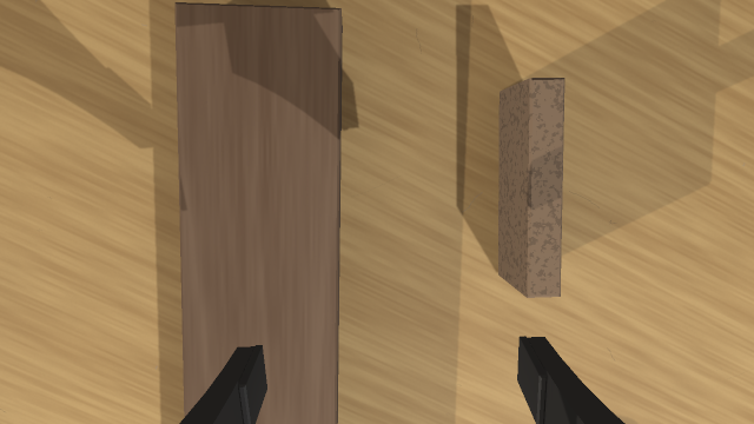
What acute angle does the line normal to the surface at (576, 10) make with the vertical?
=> 0 degrees
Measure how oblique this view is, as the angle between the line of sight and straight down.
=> 7 degrees
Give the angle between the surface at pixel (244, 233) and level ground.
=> 0 degrees
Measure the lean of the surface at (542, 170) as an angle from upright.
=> 90 degrees
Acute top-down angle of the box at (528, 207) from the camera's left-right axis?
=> 89 degrees
